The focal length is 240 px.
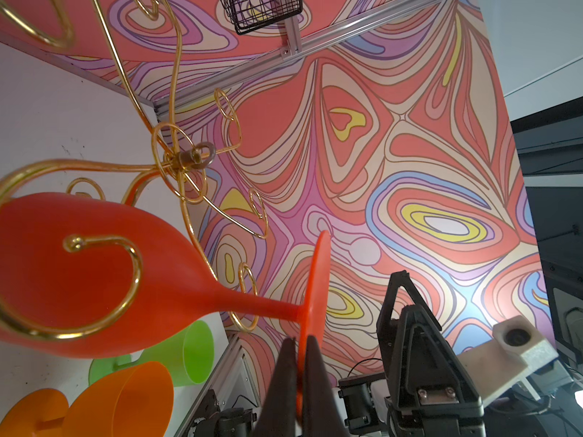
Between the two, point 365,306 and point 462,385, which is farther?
point 365,306

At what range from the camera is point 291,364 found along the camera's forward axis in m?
0.079

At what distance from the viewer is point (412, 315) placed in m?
0.202

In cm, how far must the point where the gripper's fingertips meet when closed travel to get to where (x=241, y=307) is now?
3.3

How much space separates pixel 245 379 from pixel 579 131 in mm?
3168

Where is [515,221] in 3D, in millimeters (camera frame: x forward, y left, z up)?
(672, -618, -8)

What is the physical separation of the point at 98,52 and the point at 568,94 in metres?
2.551

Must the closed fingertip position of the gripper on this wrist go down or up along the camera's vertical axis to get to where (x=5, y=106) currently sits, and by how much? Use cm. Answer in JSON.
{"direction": "up", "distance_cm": 20.6}

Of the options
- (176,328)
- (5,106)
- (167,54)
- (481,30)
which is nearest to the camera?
(176,328)

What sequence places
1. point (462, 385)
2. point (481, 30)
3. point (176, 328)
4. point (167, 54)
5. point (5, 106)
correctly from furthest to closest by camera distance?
1. point (481, 30)
2. point (167, 54)
3. point (5, 106)
4. point (462, 385)
5. point (176, 328)

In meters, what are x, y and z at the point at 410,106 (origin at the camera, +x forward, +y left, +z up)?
(0.679, -0.335, 0.295)

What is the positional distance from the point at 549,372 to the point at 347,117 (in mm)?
641

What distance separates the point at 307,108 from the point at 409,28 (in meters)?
0.336

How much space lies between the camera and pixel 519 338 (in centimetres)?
21.7

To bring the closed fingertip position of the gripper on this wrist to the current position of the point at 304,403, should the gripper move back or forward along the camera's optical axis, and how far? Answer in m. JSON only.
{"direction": "back", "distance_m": 0.030}

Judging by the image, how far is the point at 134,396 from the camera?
0.305 meters

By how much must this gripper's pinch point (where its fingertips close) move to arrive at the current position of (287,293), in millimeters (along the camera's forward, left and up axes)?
(691, 12, -177)

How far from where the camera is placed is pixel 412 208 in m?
0.706

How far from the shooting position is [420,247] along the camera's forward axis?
716 millimetres

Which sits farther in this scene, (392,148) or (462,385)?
(392,148)

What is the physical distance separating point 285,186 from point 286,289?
30.9 cm

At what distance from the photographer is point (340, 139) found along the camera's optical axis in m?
0.715

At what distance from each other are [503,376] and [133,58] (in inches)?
31.63

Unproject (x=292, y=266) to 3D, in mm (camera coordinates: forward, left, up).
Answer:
(775, -5, -143)

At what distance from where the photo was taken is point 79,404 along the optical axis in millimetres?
260

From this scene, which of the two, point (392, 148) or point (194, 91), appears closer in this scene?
point (392, 148)

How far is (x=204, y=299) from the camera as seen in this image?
11.9 centimetres
